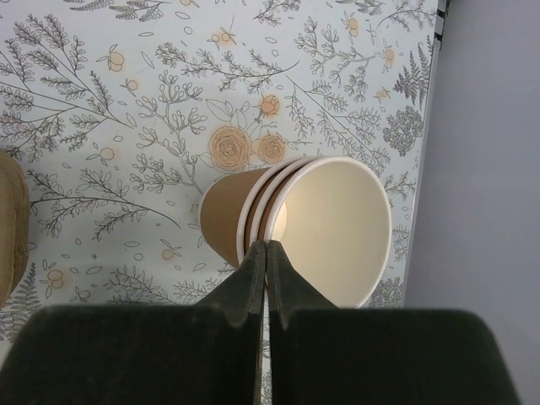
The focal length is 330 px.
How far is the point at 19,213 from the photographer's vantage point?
0.539 ft

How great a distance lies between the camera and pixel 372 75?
357 millimetres

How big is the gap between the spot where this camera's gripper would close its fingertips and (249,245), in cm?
1.2

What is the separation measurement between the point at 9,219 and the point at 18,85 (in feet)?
0.37

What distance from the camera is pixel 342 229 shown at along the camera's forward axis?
206 mm

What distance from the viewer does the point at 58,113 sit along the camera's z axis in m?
0.23

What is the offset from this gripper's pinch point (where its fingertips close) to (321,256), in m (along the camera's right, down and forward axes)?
(0.034, 0.013, 0.063)

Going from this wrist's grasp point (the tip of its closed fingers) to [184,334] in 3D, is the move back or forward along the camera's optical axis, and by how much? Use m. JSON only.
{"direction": "back", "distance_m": 0.117}

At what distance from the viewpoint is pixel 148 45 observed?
0.25 m

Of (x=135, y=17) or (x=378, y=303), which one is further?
(x=378, y=303)

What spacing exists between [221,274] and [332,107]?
0.20 metres

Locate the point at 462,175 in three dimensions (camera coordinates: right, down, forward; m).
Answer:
(0.235, -0.037, 0.401)

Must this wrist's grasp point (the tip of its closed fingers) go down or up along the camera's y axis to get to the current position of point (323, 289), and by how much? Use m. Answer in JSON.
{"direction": "down", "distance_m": 0.031}

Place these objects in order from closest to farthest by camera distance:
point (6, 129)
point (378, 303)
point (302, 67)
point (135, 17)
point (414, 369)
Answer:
1. point (414, 369)
2. point (6, 129)
3. point (135, 17)
4. point (302, 67)
5. point (378, 303)

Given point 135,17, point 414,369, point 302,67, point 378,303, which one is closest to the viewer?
point 414,369

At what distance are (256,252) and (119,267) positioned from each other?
0.17 m

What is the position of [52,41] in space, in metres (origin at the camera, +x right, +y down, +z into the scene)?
(-0.146, -0.110, 0.220)

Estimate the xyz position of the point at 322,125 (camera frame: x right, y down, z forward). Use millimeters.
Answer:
(52, -81, 331)

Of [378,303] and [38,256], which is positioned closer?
[38,256]

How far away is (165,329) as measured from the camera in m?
0.03

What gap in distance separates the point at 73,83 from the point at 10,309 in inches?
6.29

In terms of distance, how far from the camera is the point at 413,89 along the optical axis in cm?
38.9

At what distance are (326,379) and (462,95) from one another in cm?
47.4

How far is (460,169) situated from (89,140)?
40.0 centimetres

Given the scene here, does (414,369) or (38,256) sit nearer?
(414,369)

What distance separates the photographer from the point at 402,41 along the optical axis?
374mm

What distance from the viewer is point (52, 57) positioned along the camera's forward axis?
22.1 cm
